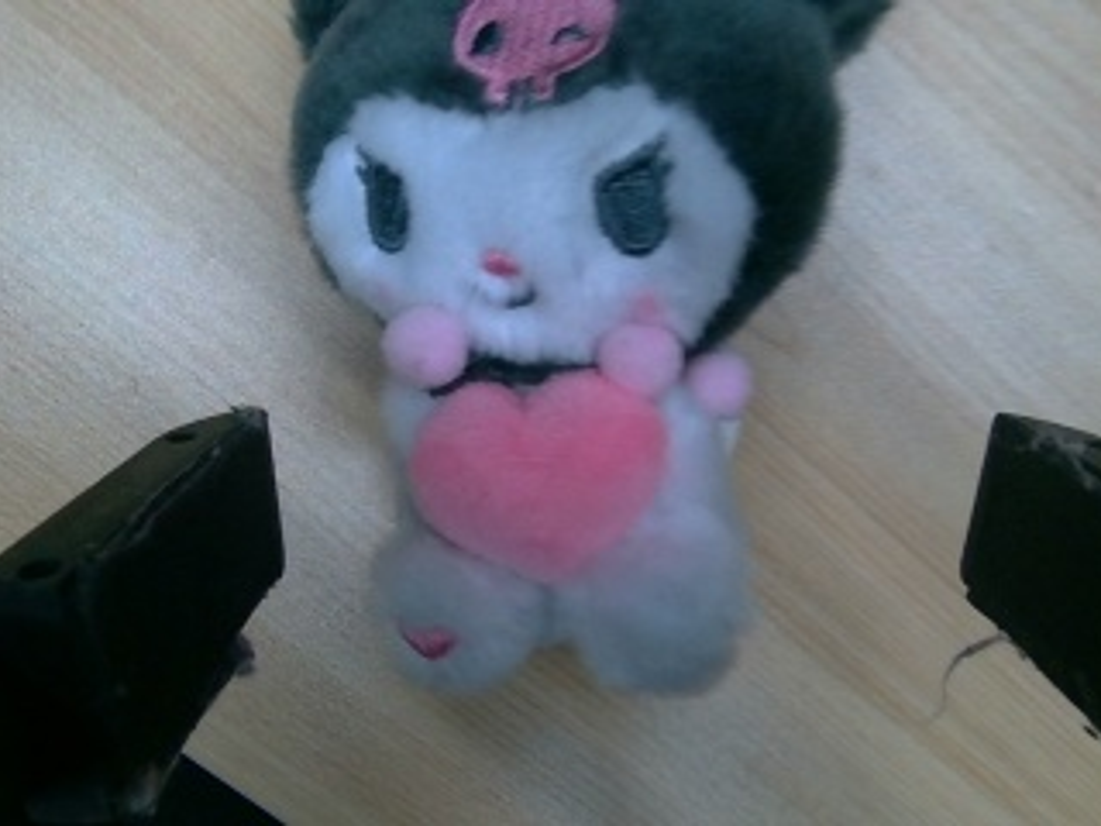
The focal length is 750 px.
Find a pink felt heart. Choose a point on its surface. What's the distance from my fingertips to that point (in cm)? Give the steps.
Where the fingertips would meet: at (615, 456), depth ≈ 11.2 cm
Pink felt heart: at (538, 462), depth ≈ 9.1 cm
Ahead = object depth − fingertip depth = 9.1 − 11.2 = -2.1 cm
Right of the fingertips ≈ -1.1 cm
Down from the fingertips ≈ 0.0 cm
Straight-line distance = √(ahead² + right² + down²) = √((-2.1)² + (-1.1)² + 0.0²) = 2.4 cm
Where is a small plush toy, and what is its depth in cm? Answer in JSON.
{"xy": [565, 153], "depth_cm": 8.4}
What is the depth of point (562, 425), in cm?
9.1
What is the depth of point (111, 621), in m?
0.06
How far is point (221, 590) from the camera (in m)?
0.08
